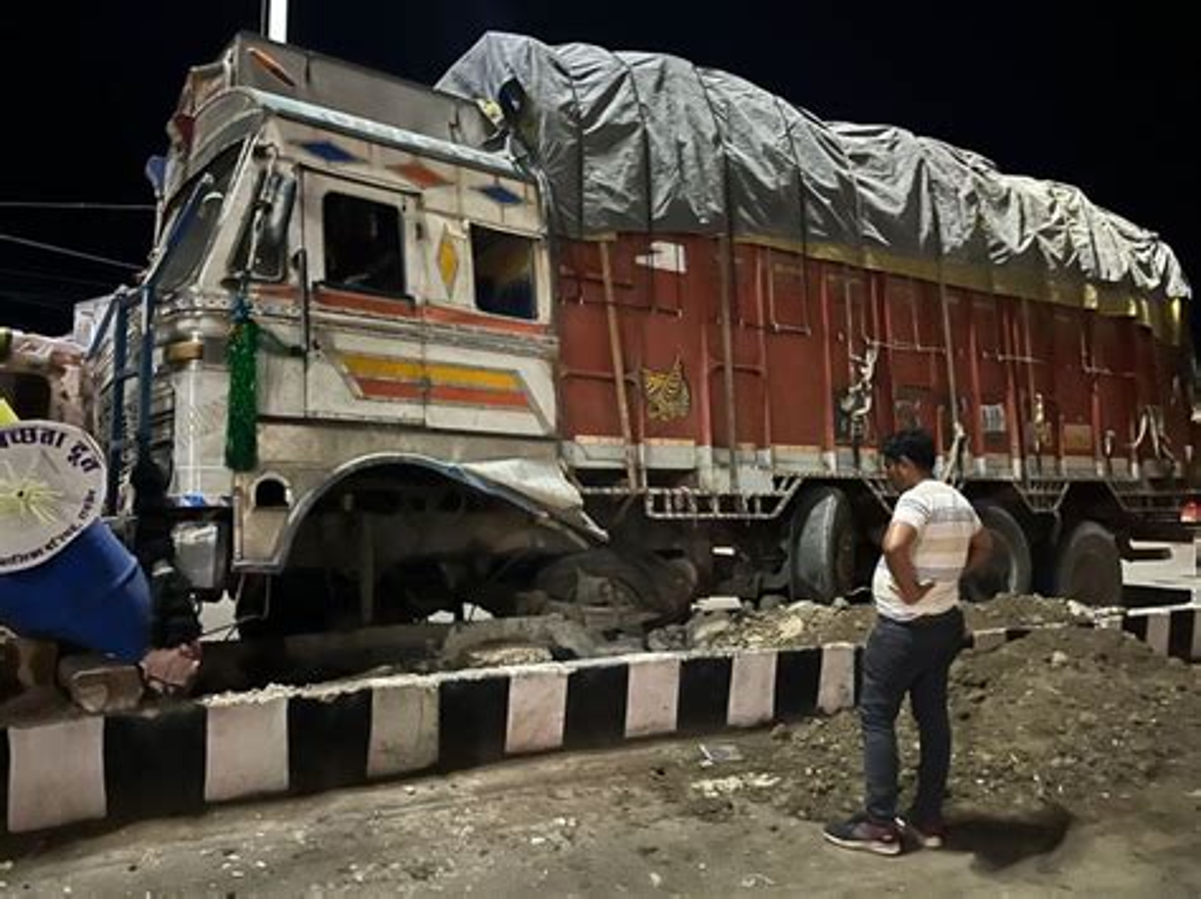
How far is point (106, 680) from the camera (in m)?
3.88
